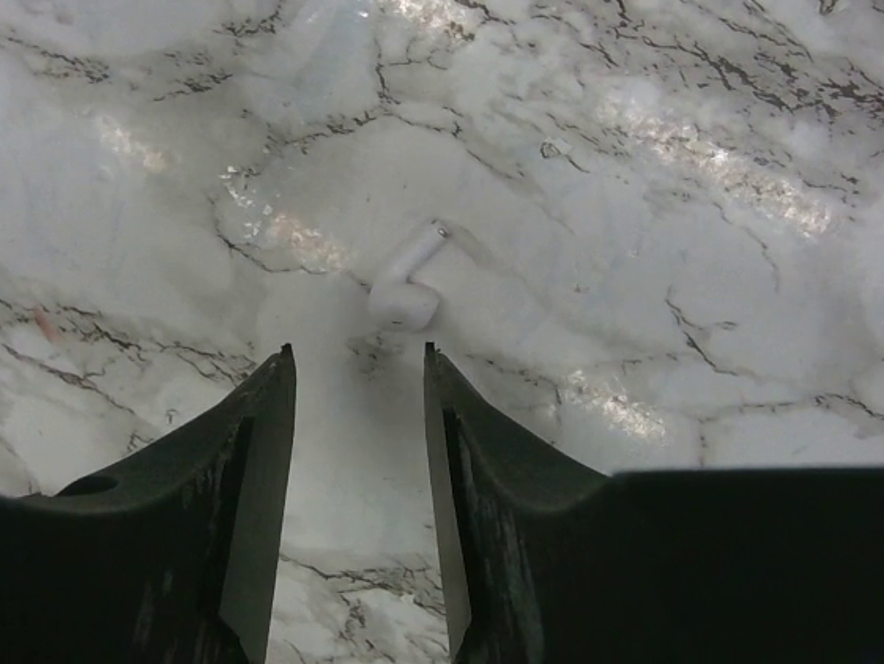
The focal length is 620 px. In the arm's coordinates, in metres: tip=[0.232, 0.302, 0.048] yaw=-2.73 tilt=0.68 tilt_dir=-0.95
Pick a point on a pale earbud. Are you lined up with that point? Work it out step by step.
Pale earbud: pixel (402, 305)
Spot straight below the gripper: (380, 334)
Offset right in the image ≈ 0.006 m
Offset up in the image ≈ 0.009 m
Image right, in the arm's axes = (cos(yaw), sin(yaw)) = (cos(-2.73), sin(-2.73)) = (-0.916, -0.400)
Image up, in the arm's axes = (-sin(yaw), cos(yaw)) = (0.400, -0.916)
Move = offset right · image right + offset up · image up = 0.006 · (-0.916, -0.400) + 0.009 · (0.400, -0.916) = (-0.002, -0.011) m
Target = tip + move = (0.232, 0.302) + (-0.002, -0.011) = (0.230, 0.291) m
Length of the move = √((-0.002)² + (-0.011)²) = 0.011 m
Lined up (within 0.02 m)? 0.011 < 0.02, so yes
